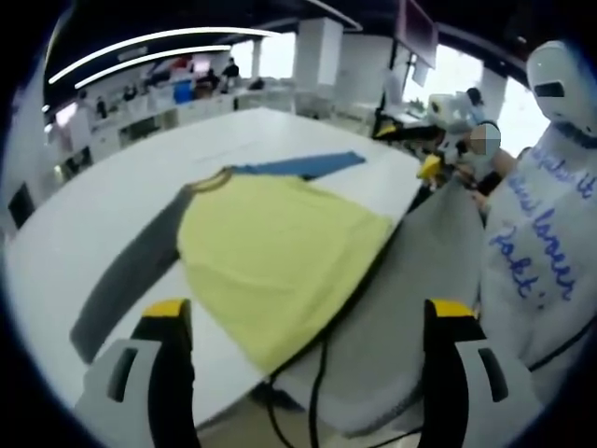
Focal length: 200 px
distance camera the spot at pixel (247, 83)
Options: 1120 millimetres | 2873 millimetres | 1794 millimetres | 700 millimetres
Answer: 2873 millimetres
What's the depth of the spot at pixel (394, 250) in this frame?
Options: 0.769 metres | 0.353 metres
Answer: 0.353 metres
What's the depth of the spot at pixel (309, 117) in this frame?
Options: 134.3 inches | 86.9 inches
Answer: 134.3 inches
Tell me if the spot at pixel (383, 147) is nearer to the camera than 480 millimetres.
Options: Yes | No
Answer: No
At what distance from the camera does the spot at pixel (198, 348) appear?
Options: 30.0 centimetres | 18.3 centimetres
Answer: 18.3 centimetres
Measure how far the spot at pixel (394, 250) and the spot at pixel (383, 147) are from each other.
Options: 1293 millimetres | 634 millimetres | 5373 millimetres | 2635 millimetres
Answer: 634 millimetres
